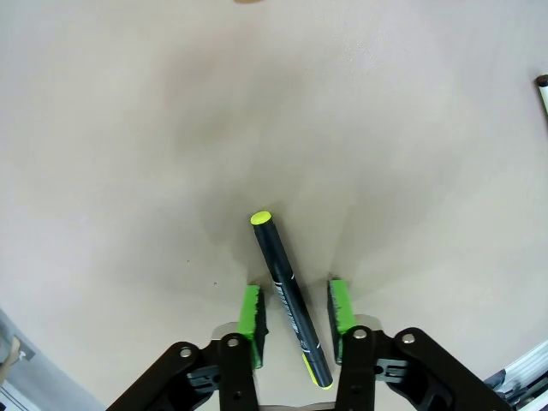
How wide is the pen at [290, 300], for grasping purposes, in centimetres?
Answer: 1.1
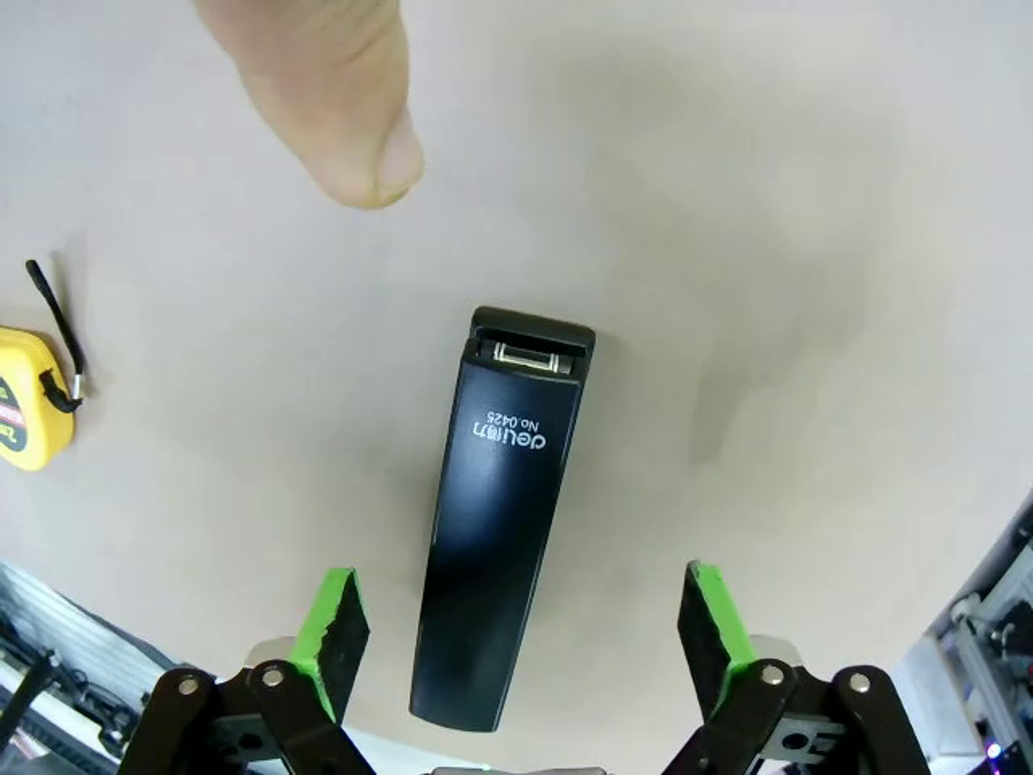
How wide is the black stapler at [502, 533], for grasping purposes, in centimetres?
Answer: 2.7
